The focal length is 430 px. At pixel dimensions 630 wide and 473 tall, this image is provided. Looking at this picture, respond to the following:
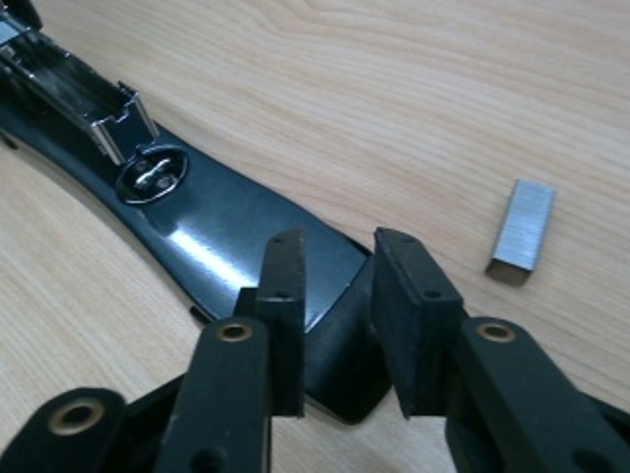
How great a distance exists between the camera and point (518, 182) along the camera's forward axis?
14.9cm

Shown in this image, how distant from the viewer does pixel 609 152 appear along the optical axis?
16.5cm

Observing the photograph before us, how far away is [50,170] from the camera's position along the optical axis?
0.606 ft

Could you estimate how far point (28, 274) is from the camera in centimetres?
15.5

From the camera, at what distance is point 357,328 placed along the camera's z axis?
12.1 cm

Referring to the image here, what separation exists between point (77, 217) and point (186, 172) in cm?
5.2

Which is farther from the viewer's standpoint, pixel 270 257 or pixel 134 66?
pixel 134 66

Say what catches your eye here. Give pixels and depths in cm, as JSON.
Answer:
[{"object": "round anvil", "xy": [154, 176], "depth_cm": 15.5}, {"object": "metal magazine", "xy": [56, 83], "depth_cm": 14.7}]

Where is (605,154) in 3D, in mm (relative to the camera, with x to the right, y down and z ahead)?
(110, -31, 164)

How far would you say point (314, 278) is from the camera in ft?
0.424

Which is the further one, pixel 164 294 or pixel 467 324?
pixel 164 294

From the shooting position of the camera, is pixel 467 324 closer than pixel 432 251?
Yes

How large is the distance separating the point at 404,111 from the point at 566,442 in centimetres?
15.9

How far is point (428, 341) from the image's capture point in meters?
0.075

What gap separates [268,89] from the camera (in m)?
0.202

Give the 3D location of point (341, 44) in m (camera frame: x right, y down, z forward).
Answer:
(0.013, -0.098, 0.217)

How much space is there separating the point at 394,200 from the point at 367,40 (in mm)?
103

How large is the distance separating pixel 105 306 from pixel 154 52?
0.489 feet
